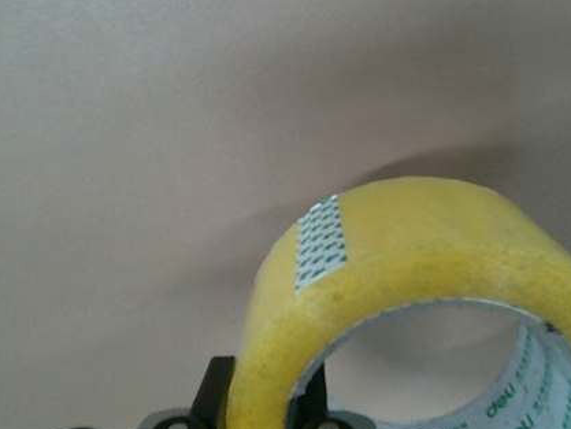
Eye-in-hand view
Q1. Do you have the tape in sight? Yes or no?
A1. Yes

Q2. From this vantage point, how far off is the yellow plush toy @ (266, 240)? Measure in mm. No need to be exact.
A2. I don't see the yellow plush toy anywhere in the frame.

